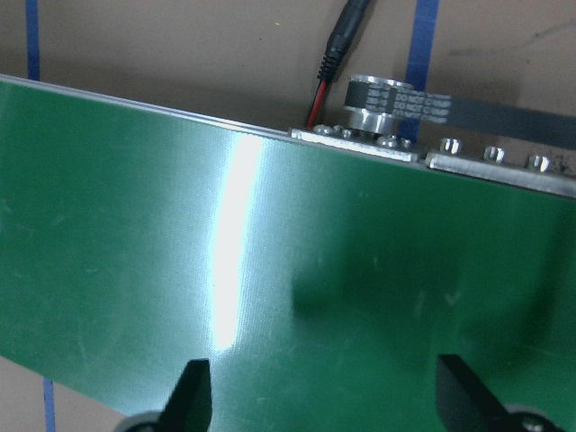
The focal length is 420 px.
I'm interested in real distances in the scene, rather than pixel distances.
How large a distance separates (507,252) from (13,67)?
0.314 m

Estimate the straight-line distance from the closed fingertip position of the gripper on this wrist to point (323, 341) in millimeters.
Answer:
11

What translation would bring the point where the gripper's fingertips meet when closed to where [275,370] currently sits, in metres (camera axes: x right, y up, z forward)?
(-0.018, -0.006, 0.015)

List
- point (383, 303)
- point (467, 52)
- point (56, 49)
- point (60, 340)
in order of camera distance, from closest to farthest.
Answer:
point (383, 303)
point (467, 52)
point (60, 340)
point (56, 49)

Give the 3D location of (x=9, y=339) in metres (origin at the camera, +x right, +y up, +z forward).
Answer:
(-0.155, -0.069, 0.225)

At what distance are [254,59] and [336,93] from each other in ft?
0.163

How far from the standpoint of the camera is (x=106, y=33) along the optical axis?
25.1cm

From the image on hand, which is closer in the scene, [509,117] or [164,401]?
[509,117]

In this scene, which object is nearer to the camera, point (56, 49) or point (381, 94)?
point (381, 94)

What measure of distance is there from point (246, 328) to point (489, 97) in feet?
0.499

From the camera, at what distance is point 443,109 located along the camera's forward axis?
0.151 meters

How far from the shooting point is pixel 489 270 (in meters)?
0.141

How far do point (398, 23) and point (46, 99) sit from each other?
16.7 cm

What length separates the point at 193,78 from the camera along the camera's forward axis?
0.238 meters

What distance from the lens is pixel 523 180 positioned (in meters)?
0.131

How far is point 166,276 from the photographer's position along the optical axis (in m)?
0.184

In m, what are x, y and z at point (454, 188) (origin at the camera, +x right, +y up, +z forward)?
(0.054, 0.008, 0.138)

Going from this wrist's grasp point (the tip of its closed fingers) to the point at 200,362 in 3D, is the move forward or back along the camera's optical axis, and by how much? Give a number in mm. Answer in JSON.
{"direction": "back", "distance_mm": 22}

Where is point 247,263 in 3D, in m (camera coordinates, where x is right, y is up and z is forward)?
(-0.019, -0.020, 0.170)

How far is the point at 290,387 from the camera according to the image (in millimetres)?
174

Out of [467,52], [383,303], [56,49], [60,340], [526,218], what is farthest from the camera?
[56,49]

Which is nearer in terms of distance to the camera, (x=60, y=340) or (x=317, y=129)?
(x=317, y=129)

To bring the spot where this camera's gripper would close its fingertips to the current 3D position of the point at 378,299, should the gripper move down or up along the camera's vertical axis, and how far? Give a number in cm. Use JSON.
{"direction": "up", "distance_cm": 2.8}

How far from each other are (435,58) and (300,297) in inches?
5.06

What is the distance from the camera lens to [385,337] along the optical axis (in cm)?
15.7

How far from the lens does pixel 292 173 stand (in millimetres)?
156
